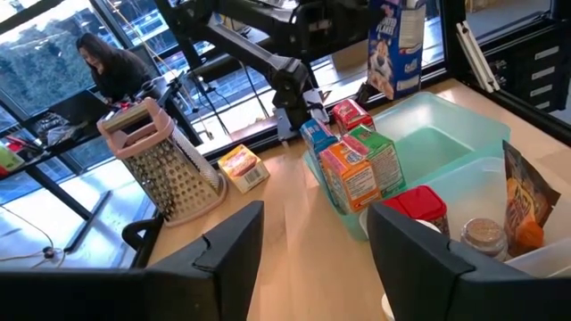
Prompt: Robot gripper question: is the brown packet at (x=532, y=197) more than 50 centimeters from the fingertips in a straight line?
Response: no

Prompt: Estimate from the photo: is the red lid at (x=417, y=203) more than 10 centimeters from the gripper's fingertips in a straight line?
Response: yes

